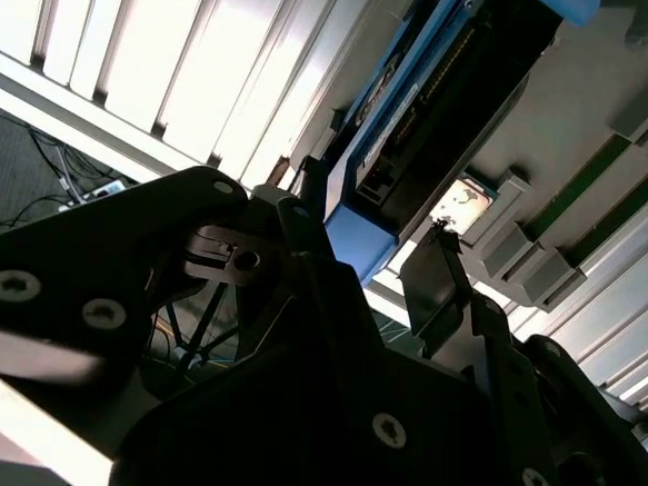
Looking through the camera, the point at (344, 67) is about 0.250 m away.
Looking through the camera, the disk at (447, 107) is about 0.113 m away.
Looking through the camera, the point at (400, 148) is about 0.120 m away.
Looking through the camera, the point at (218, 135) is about 0.283 m away.
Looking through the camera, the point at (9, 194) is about 1.266 m away.
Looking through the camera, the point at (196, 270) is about 0.100 m away.
